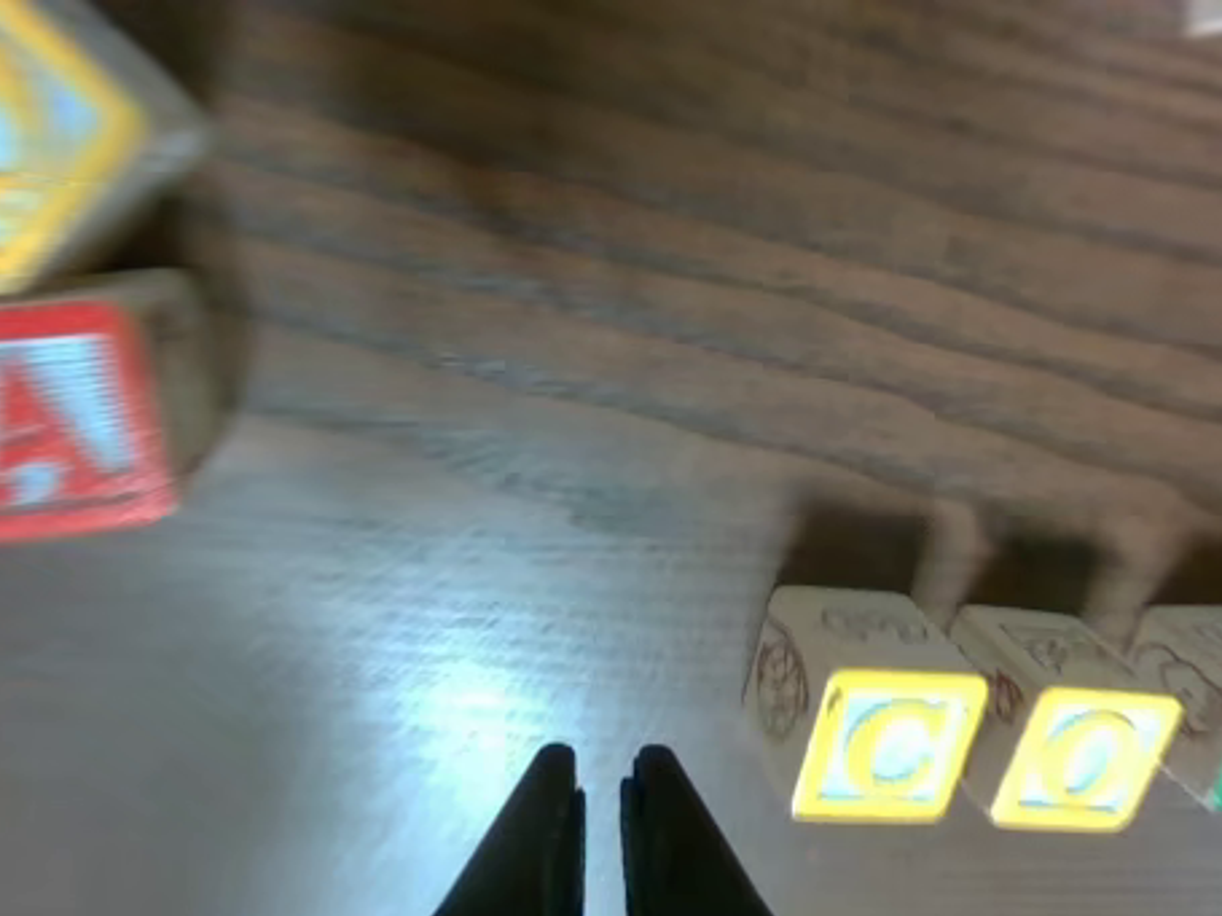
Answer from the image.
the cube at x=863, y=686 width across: 43 millimetres
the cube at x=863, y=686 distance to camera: 144 millimetres
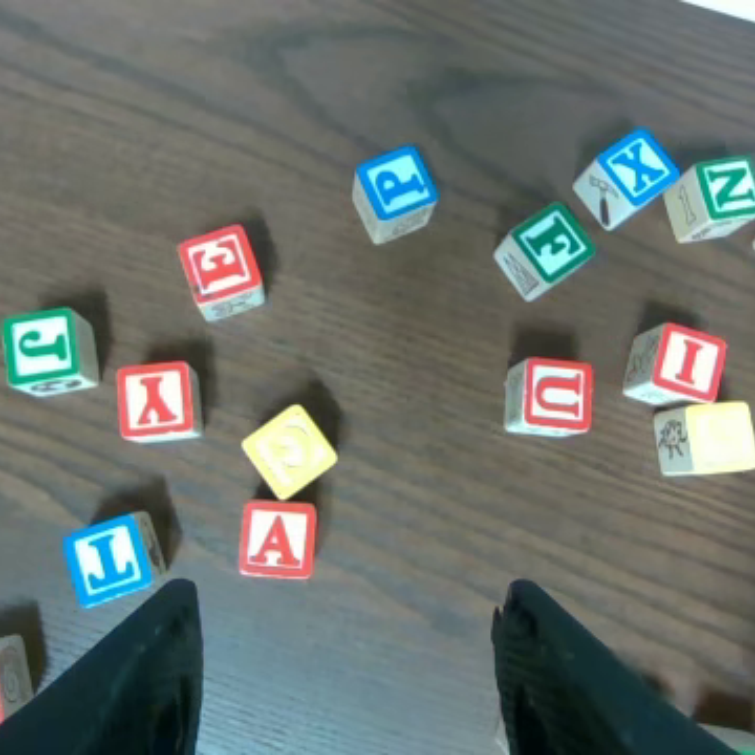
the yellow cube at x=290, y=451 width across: 30 millimetres
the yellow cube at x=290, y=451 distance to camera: 285 millimetres
